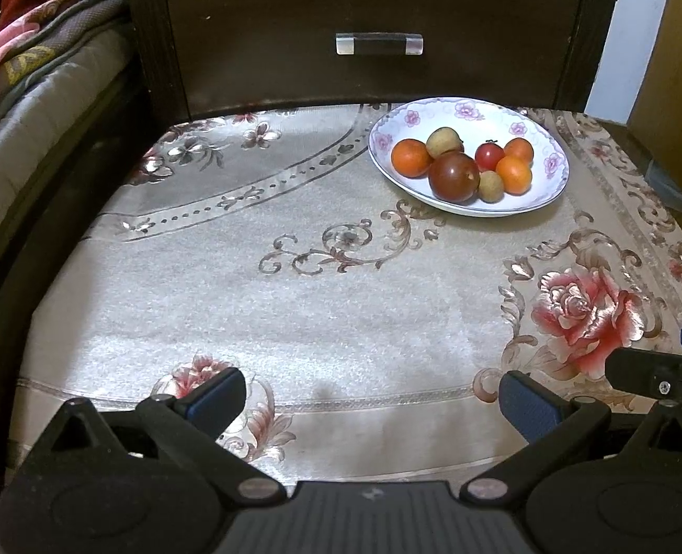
Q: What is the depth separation between the point at 516,179 and the point at 117,154, the farther of the two? Use inches.
A: 2.8
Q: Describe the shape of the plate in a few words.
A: Round with a raised rim
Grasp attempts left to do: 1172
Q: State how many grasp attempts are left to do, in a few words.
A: 1172 grasp attempts
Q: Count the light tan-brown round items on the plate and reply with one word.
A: Two
Q: Which one is closer to the lens, the beige flowered cloth near 316,296 or the white floral plate near 551,164, in this image?
A: beige flowered cloth
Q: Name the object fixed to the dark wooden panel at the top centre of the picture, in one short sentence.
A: It is a handle with shiny silver ends.
